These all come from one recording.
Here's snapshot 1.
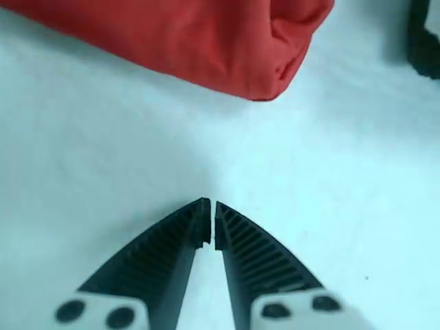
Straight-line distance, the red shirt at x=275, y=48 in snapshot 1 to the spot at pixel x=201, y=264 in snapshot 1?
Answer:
About 9.1cm.
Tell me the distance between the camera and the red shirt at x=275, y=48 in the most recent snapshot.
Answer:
About 11.6cm.
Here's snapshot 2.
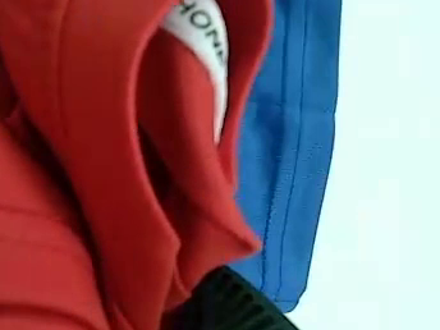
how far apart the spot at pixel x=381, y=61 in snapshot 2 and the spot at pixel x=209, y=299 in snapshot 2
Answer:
About 25.0cm.
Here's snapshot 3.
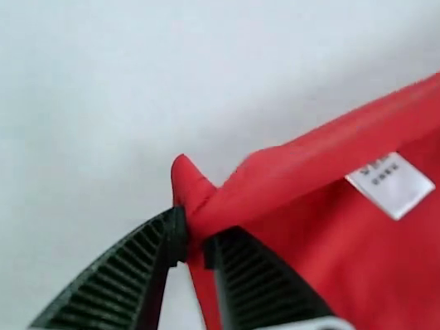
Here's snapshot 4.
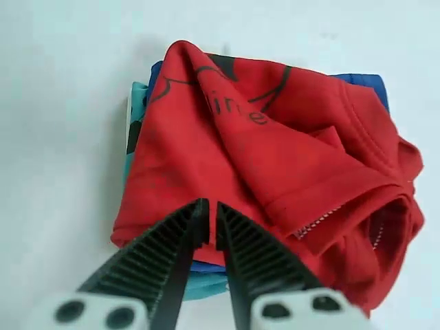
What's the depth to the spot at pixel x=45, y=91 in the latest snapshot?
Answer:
About 23.7cm.
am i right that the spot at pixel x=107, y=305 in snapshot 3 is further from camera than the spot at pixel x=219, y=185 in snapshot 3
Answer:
No.
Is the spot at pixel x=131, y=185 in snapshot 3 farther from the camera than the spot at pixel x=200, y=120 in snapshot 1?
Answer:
Yes.
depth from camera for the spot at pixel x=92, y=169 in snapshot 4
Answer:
About 23.9cm.
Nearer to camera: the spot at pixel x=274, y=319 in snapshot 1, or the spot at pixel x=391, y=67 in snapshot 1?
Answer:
The spot at pixel x=274, y=319 in snapshot 1.
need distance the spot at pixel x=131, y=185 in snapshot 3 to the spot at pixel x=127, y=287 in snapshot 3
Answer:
About 11.0cm.
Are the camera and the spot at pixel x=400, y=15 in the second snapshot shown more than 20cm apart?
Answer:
Yes.
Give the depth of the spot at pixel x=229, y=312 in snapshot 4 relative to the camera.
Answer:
About 24.9cm.
